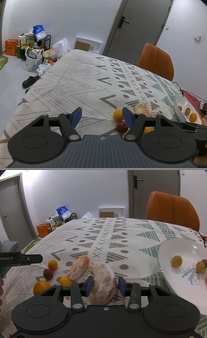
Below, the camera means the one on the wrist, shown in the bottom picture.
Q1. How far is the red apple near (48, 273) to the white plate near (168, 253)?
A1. roughly 260 millimeters

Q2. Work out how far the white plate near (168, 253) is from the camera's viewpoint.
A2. roughly 178 millimeters

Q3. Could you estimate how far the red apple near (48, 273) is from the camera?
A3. roughly 175 millimeters

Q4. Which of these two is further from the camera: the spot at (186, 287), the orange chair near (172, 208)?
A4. the orange chair near (172, 208)

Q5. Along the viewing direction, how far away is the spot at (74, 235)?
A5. roughly 323 millimeters

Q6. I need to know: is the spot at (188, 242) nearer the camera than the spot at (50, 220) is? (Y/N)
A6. Y

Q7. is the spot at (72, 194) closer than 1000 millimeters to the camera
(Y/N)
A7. N

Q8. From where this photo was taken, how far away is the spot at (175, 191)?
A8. roughly 985 millimeters

